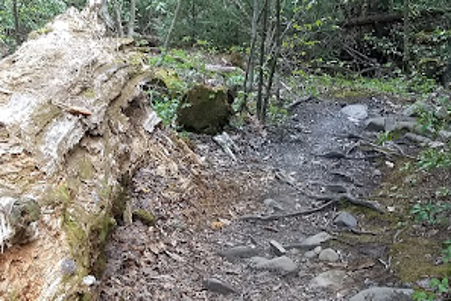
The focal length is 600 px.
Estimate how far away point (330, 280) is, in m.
5.791
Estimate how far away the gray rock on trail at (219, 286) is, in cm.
569.5
